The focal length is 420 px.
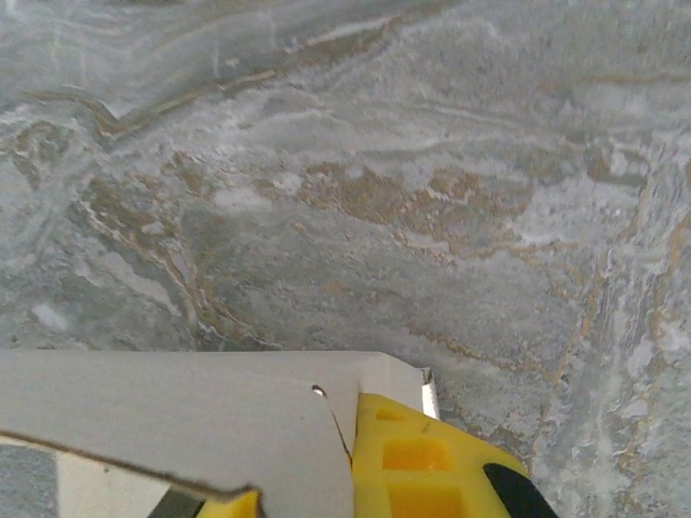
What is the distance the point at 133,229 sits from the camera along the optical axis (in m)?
0.268

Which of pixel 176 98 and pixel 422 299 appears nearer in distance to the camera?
pixel 422 299

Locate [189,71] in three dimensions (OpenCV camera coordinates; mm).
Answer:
(-101, -120, 268)

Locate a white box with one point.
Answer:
(194, 416)

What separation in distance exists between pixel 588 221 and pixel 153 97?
26.7cm

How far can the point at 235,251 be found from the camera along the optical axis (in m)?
0.247

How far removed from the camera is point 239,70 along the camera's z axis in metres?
0.258

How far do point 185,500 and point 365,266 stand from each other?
0.573 ft

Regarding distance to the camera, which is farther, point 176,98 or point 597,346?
point 176,98

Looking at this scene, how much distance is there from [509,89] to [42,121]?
0.312 metres

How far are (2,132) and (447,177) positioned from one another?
0.323 meters

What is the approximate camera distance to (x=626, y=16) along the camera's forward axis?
202 mm

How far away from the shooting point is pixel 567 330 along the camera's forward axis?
196mm

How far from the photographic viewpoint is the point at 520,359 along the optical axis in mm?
201

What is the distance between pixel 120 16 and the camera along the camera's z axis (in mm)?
288

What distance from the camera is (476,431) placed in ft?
0.665

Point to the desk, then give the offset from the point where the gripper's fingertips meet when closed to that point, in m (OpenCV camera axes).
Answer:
(432, 162), offset (0.044, -0.086, 0.128)

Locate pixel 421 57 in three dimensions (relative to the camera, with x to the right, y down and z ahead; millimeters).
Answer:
(41, -110, 228)
